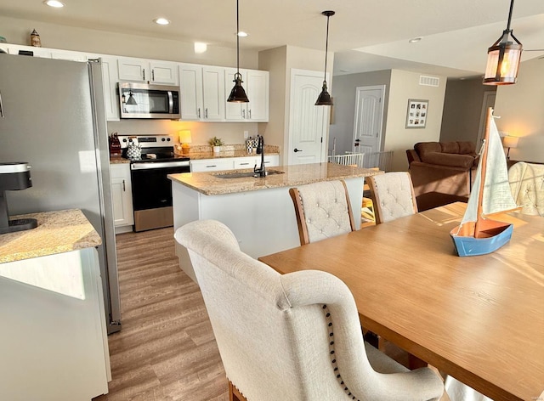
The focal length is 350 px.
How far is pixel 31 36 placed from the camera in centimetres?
384

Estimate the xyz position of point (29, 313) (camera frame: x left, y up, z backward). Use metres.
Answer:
(1.07, -0.50, -1.53)

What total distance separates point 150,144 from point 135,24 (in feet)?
4.90

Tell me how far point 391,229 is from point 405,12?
8.00 ft

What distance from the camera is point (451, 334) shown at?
1.06 metres

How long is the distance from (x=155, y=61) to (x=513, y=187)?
4.19 metres

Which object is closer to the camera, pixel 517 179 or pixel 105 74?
pixel 517 179

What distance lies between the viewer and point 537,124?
22.1 feet

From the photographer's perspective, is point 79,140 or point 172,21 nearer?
point 79,140

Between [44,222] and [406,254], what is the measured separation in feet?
6.10

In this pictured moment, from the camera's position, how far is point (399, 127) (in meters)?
7.93

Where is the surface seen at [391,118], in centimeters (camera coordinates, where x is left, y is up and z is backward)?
(-262, 180, -767)

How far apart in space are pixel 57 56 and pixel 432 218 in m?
4.13

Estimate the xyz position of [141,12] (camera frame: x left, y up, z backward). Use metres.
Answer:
(1.32, 1.91, -3.54)

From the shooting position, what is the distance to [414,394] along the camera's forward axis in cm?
103

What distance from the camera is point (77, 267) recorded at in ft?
5.30

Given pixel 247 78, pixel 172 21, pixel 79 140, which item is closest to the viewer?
pixel 79 140

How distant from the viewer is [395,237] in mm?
1952

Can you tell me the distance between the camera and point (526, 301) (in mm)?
1268

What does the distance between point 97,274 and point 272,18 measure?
10.3 feet

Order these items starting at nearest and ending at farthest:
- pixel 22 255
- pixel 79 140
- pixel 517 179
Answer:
pixel 22 255 < pixel 79 140 < pixel 517 179

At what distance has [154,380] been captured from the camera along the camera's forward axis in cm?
195

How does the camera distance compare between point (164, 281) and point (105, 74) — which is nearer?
point (164, 281)
